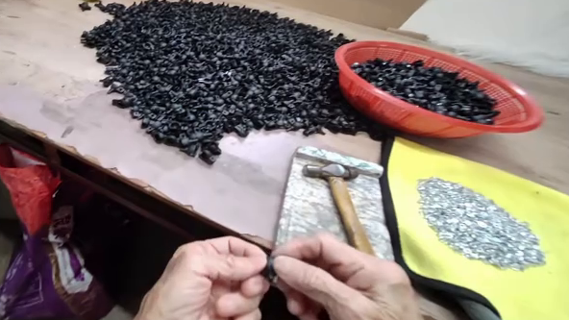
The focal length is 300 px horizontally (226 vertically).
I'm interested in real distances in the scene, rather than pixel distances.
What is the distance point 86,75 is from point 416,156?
54.4cm

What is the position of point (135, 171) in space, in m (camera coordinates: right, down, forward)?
(-0.174, 0.023, 0.345)

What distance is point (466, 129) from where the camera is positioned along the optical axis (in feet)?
1.718

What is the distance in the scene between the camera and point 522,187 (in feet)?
1.867

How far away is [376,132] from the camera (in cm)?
54.9

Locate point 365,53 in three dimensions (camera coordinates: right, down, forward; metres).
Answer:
(0.162, -0.285, 0.634)

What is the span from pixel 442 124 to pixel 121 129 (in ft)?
1.490

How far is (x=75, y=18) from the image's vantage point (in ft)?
1.695

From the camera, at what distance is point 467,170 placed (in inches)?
21.75

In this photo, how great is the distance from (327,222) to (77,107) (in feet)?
1.231

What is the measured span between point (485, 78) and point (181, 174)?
0.606 m

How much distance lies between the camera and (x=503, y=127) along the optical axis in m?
0.552

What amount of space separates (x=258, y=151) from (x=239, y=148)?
0.027 meters

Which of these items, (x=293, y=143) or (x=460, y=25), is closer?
(x=293, y=143)

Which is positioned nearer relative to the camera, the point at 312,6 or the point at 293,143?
the point at 293,143

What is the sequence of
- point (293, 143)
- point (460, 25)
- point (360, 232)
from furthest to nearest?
point (460, 25) → point (293, 143) → point (360, 232)

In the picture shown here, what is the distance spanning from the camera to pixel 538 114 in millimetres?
578

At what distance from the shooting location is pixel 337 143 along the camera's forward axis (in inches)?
20.07

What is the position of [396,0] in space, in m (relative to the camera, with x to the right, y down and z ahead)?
(0.338, -0.627, 0.917)

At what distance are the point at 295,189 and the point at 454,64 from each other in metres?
0.507

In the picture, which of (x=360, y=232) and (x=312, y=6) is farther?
(x=312, y=6)

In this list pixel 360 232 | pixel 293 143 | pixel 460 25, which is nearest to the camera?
pixel 360 232

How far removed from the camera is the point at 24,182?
43.0 cm
